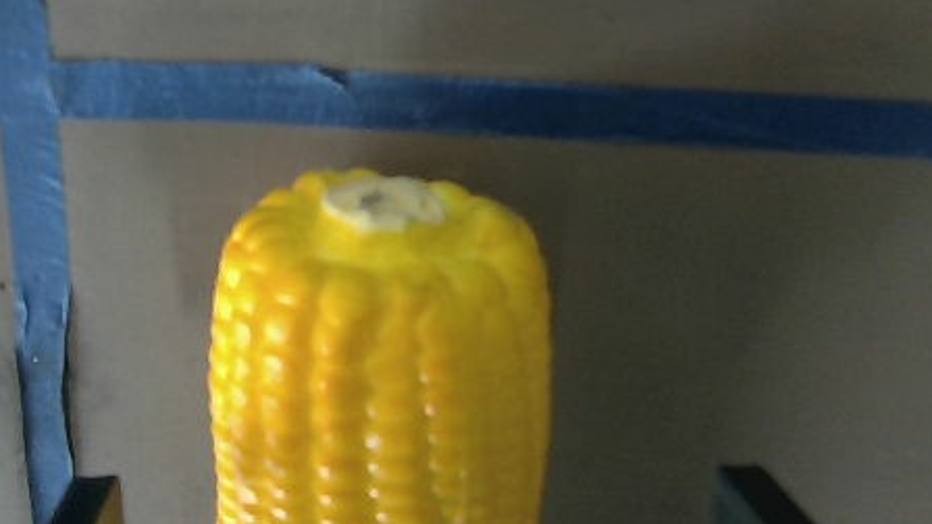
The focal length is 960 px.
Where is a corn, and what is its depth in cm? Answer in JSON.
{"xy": [381, 352], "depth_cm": 12.6}
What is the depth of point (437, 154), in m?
0.163
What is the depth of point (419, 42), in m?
0.156
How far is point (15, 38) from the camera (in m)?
0.158
